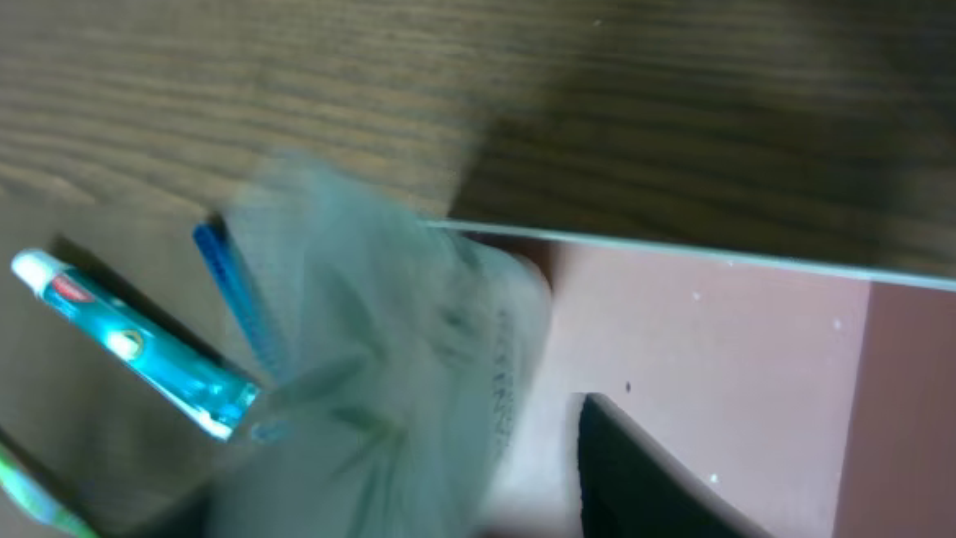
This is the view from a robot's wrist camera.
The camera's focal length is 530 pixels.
Input: Relative to the claw's center line in the wrist camera, how far up or down is the green toothbrush?
Output: The gripper's vertical error to the green toothbrush, expressed in its own frame, is 18.5 cm down.
Input: In this wrist-cam shot, is the green toothbrush right of the fingers?
Output: no
